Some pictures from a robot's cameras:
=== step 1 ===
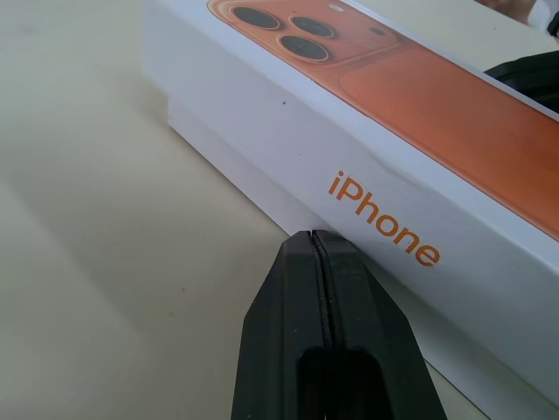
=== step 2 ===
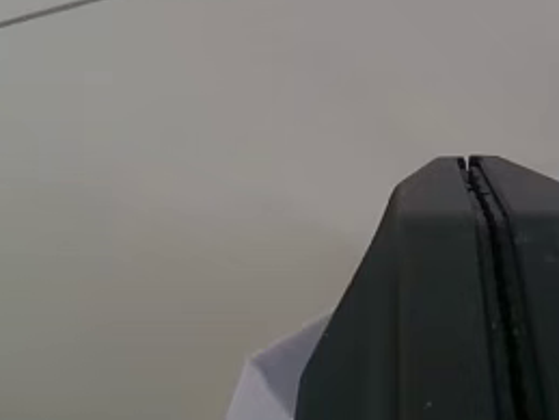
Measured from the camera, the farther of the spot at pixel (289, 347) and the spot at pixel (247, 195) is the spot at pixel (247, 195).
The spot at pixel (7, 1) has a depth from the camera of 20.4cm.
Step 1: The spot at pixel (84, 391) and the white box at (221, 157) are 7.7cm apart.
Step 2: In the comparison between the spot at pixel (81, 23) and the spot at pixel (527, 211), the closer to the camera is the spot at pixel (527, 211).
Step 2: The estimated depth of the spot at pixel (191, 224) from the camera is 16.3cm.
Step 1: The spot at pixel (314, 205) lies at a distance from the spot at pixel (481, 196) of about 3.9cm.
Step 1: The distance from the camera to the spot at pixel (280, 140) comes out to 9.0cm.
